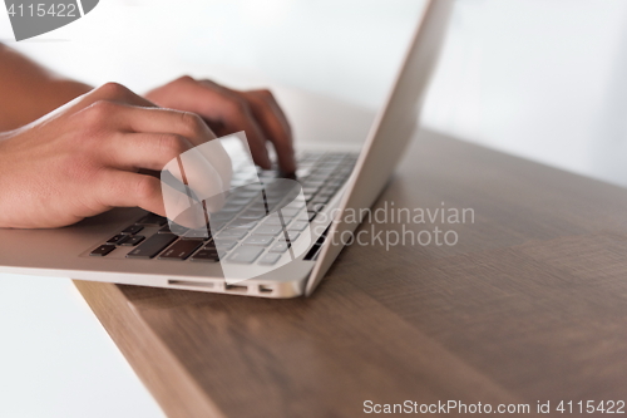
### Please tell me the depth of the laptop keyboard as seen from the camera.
466 mm, roughly.

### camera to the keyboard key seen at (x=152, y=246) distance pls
417 mm from the camera.

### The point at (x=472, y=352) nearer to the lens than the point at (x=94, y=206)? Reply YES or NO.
YES

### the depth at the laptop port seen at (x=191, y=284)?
Depth: 380 mm.

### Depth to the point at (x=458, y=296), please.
Maybe 375 mm.

